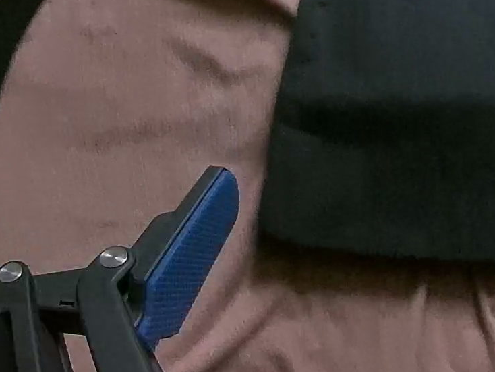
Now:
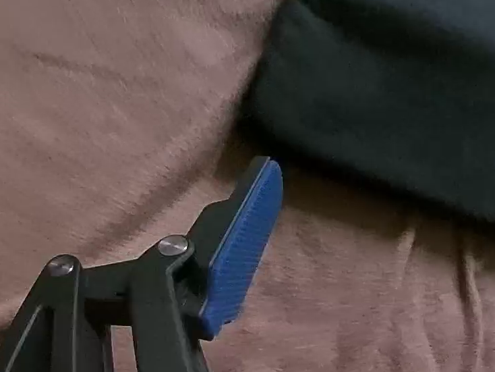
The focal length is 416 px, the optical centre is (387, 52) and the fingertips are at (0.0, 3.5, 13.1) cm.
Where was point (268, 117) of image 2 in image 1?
[279, 229]
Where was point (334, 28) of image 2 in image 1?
[318, 139]
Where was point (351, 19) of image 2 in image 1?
[331, 126]
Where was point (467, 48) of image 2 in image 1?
[449, 111]
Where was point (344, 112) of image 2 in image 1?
[342, 208]
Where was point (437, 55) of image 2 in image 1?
[419, 129]
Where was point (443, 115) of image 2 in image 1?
[433, 183]
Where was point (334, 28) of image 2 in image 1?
[318, 138]
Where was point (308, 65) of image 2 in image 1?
[302, 177]
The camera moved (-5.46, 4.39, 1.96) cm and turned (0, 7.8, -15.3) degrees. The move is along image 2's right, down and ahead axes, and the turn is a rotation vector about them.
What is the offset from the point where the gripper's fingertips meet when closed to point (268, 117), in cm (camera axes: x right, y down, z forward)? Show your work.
Same point in image 1: (279, 229)
Lens distortion: too large to triangulate
Estimated depth ≈ 16.4 cm
Right of the camera ≈ -4.9 cm
Down from the camera ≈ 2.7 cm
From the fingertips = (right, down, depth) − fingertips = (-4.9, 2.7, 16.4) − (0.0, 3.5, 13.1) = (-4.9, -0.8, 3.3) cm
Between the fingers? no
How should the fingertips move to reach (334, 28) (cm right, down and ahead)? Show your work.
Same point in image 1: (318, 139)
Lens distortion: small
Without the rotation = (318, 139) rotated by (0, -7.8, 15.3) degrees = (237, 112)
Parallax in x = 237 − 334 = -97 px
Pixels from centre = 237 − 387 = -150 px
Depth = (focal length × move right − pixels from centre × move ahead) ÷ parallax = (416 × (-5.46) − (-150) × 1.96) ÷ (-97) = (-2271.36 − (-294)) ÷ (-97) = -1977.36 ÷ (-97) = 20.4 cm
Right of the camera = (x − centre x) × depth ÷ focal length = (334 − 387) × 20.4 ÷ 416 = -2.6 cm
Down from the camera = (y − centre y) × depth ÷ focal length = (28 − 52) × 20.4 ÷ 416 = -1.2 cm
From the fingertips = (right, down, depth) − fingertips = (-2.6, -1.2, 20.4) − (0.0, 3.5, 13.1) = (-2.6, -4.7, 7.3) cm
Between the fingers? no
